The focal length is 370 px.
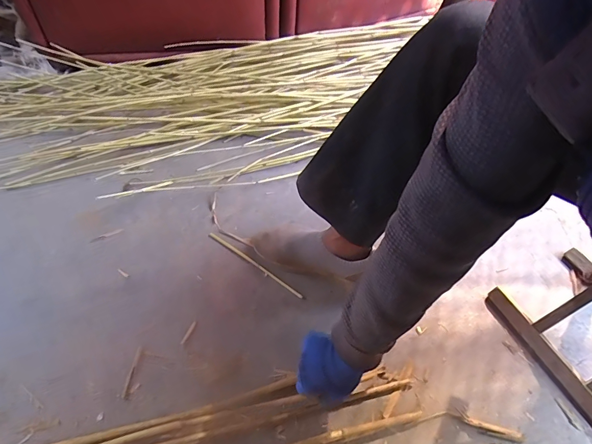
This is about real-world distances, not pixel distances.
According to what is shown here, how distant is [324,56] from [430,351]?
852 millimetres

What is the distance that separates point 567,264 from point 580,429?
0.330 metres

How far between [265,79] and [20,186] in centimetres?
66.5

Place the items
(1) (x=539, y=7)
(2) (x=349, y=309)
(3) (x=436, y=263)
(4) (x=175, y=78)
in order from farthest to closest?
1. (4) (x=175, y=78)
2. (2) (x=349, y=309)
3. (3) (x=436, y=263)
4. (1) (x=539, y=7)

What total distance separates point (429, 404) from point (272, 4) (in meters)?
1.023

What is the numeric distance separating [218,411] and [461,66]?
571 millimetres

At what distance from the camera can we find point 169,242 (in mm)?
790

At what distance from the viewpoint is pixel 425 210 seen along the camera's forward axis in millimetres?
347

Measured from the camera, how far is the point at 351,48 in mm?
1108

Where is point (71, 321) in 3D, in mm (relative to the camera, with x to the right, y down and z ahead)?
(-400, 178, 667)

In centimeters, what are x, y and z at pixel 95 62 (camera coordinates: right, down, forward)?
(-56.4, -44.9, 105.2)

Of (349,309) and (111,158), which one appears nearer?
(349,309)

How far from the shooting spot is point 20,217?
0.800 meters

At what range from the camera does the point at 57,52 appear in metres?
1.043

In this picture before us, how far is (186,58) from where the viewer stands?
104.5 cm

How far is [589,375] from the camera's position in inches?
26.09

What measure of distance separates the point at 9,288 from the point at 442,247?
2.475 ft

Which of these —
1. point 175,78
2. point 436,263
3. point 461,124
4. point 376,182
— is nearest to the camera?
point 461,124

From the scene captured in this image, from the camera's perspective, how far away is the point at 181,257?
76.8 cm

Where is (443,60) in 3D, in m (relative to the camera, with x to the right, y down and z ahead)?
(0.160, -0.174, 0.406)

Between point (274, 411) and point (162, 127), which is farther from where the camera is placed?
point (162, 127)

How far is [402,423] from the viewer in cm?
59.0

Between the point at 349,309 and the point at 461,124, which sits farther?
the point at 349,309
